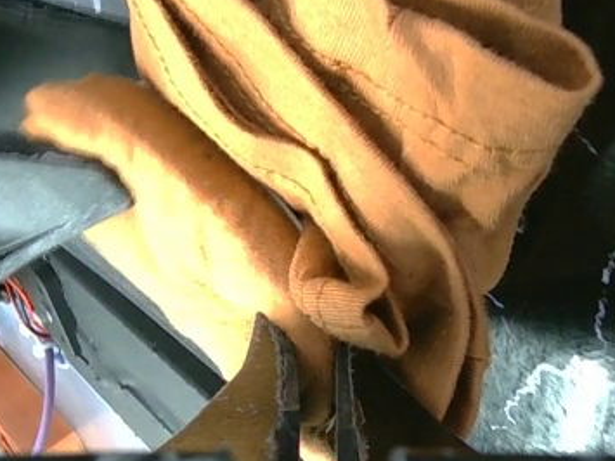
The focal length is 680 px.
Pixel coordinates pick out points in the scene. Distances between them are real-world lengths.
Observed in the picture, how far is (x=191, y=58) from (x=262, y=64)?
0.043ft

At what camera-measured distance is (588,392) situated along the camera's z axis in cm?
11.5

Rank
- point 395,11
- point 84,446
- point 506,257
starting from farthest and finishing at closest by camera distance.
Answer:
1. point 84,446
2. point 506,257
3. point 395,11

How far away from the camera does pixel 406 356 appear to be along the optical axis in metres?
0.109

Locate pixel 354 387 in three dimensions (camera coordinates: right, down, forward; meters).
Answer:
(0.007, 0.023, 0.099)

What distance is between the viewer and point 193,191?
12.1cm

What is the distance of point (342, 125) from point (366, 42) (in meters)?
0.012

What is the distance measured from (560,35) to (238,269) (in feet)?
0.219

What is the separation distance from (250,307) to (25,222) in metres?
0.051

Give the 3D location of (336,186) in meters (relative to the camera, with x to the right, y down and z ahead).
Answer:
(0.004, -0.007, 0.102)

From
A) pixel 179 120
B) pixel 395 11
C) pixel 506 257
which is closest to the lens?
pixel 395 11

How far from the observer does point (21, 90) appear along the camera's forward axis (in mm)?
167

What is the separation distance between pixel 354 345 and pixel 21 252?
0.077 m

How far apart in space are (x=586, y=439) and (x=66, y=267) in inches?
11.60

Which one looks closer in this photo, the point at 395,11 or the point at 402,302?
the point at 395,11

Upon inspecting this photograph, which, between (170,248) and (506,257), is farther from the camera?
(170,248)

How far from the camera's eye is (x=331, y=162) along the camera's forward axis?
0.330 feet

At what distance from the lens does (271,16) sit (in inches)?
3.96

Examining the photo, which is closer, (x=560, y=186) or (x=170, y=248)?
(x=560, y=186)

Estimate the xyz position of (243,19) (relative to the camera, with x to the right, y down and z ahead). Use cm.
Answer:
(-0.9, -3.1, 10.0)

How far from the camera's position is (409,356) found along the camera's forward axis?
0.356 feet

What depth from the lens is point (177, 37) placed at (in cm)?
10.7

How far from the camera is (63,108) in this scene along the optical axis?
13.4 cm
